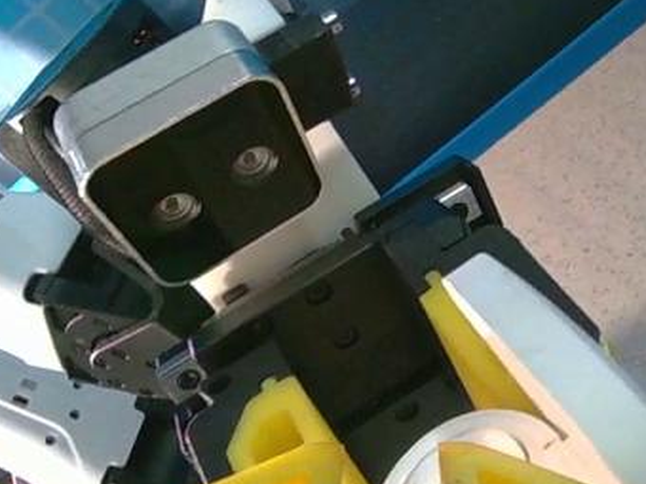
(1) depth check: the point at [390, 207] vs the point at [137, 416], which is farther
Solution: the point at [137, 416]
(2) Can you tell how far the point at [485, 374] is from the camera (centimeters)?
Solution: 14.6 centimeters
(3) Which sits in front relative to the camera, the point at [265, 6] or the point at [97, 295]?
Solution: the point at [265, 6]
